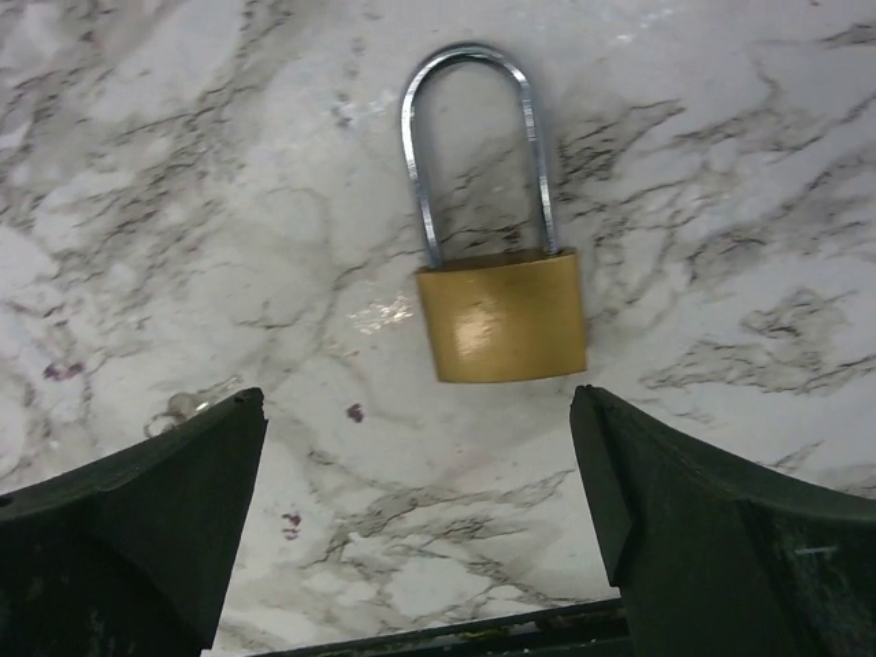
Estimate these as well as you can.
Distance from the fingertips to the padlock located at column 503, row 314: 0.05 meters.
